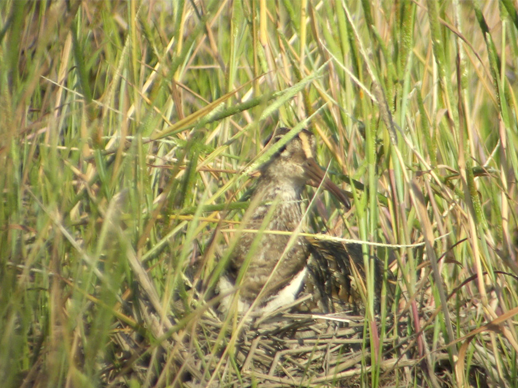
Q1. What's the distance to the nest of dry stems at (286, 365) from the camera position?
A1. 0.627 meters

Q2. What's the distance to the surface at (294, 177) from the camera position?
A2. 0.706 meters

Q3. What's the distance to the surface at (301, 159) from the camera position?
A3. 0.698 meters

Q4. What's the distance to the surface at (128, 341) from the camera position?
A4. 0.550 meters

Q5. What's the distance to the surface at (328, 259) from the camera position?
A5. 0.742 meters

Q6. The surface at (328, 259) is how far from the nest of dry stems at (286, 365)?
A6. 0.138 meters

